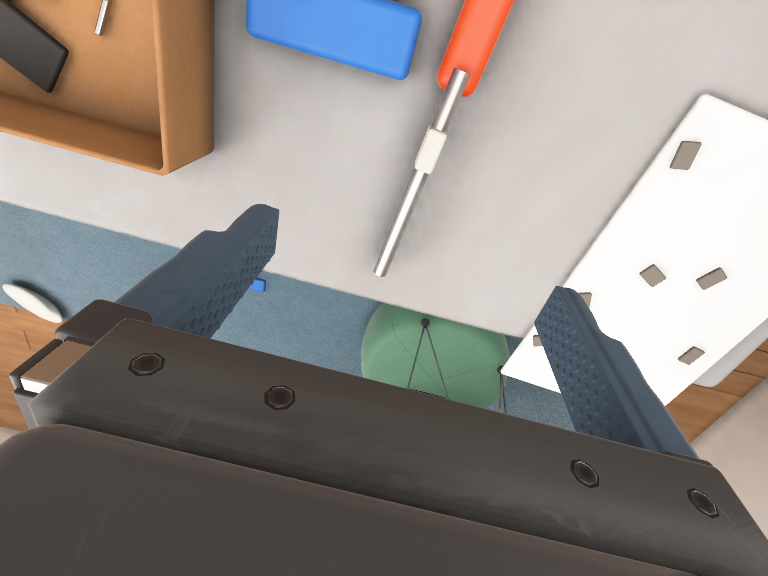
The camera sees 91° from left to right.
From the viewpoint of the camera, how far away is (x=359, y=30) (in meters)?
0.323

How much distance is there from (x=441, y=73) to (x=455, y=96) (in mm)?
25

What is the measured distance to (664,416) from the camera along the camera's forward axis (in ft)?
0.321

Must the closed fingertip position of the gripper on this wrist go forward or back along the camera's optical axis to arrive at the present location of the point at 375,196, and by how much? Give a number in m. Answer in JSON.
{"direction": "forward", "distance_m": 0.274}

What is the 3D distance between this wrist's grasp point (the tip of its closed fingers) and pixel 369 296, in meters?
0.352

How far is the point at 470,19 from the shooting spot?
1.018ft

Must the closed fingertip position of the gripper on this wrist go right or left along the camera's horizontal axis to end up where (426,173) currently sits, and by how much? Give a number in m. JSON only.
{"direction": "right", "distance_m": 0.030}

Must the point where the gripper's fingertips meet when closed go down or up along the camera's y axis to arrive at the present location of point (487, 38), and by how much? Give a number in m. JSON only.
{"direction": "up", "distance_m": 0.201}

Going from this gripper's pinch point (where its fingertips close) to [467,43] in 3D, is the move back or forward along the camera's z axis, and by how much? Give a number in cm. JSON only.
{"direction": "forward", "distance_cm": 16.7}

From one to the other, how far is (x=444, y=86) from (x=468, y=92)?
2.2cm

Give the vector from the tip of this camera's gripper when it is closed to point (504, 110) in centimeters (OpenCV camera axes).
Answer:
(10.5, -16.5, 21.6)

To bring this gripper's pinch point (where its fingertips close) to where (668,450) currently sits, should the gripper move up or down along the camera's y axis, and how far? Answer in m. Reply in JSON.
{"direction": "down", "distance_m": 0.046}

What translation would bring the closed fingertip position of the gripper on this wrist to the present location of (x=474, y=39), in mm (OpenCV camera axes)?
(64, -200, 165)

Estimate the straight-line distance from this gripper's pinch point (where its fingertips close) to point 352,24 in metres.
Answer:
0.277

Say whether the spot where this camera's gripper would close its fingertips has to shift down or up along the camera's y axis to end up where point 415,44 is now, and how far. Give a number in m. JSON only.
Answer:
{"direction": "up", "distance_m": 0.204}

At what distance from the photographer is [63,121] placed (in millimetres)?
376

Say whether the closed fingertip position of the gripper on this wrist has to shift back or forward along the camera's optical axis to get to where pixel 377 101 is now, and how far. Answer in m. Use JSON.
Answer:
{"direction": "forward", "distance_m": 0.222}

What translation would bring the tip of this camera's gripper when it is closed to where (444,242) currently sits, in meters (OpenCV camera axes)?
(0.060, -0.046, 0.296)

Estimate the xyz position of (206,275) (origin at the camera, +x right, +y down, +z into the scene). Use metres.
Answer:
(-0.047, -0.003, 0.100)

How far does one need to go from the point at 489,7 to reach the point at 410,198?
0.551 feet
